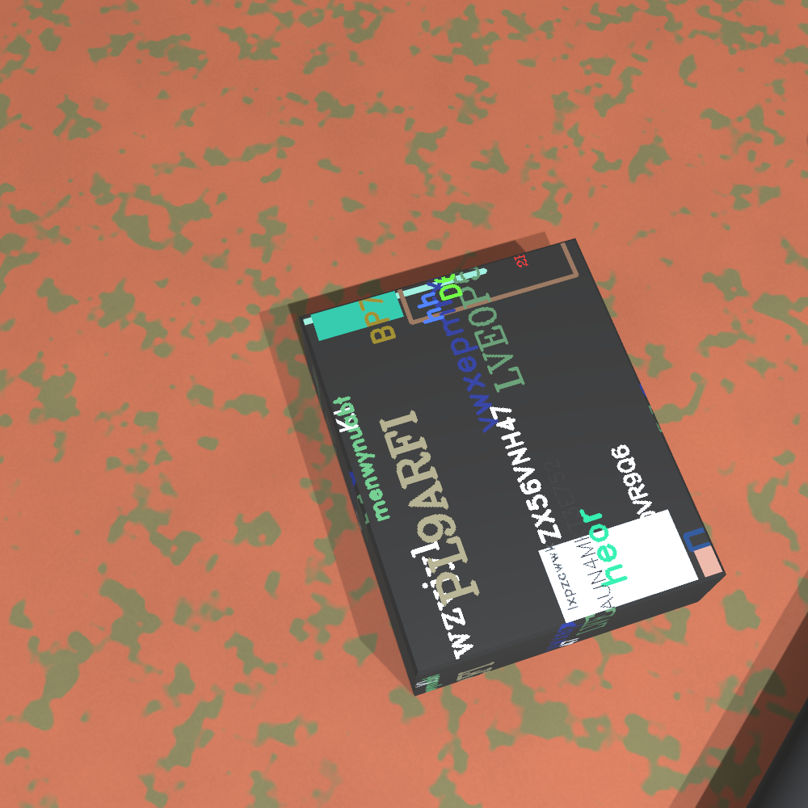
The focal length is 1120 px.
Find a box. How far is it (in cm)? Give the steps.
Location: (504, 465)
Edge pixels: (450, 274), (572, 643)
Size in pixels = sqrt((572 - 450)**2 + (643 - 274)**2) = 389 px
True size ~ 9.3 cm
Depth = focal length * true size / size in pixels = 1120 * 9.3 / 389 = 26.8 cm
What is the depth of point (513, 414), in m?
0.262
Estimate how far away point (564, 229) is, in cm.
31.3
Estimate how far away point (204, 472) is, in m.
0.285
